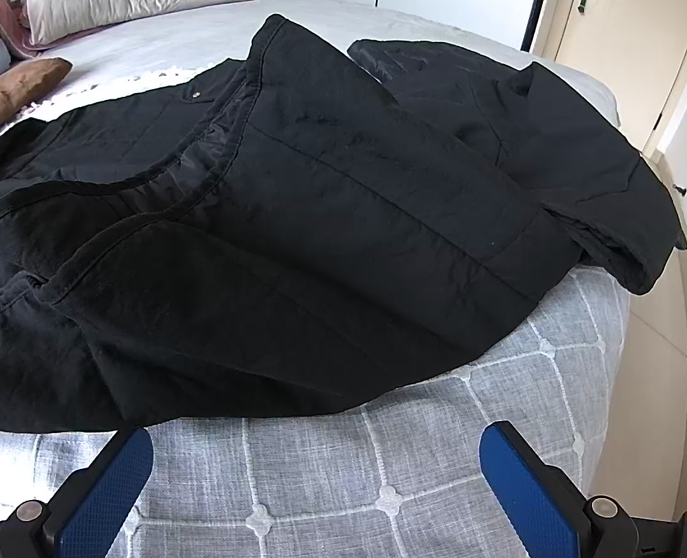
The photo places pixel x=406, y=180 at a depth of 0.202 meters.
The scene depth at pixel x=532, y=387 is 0.218 meters.
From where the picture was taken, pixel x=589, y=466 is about 0.197 meters away.
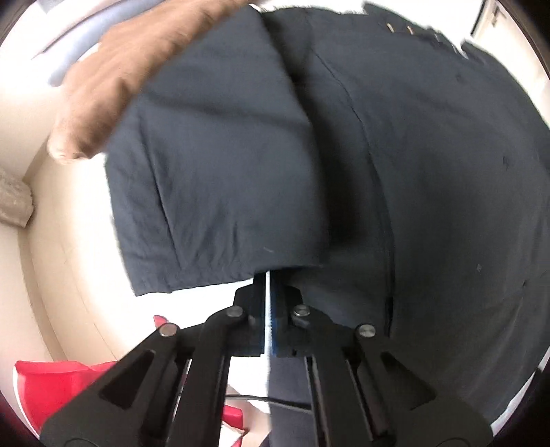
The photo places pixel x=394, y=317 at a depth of 0.122 meters.
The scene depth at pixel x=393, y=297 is 0.124 meters.
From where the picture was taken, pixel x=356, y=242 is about 0.133 meters away.
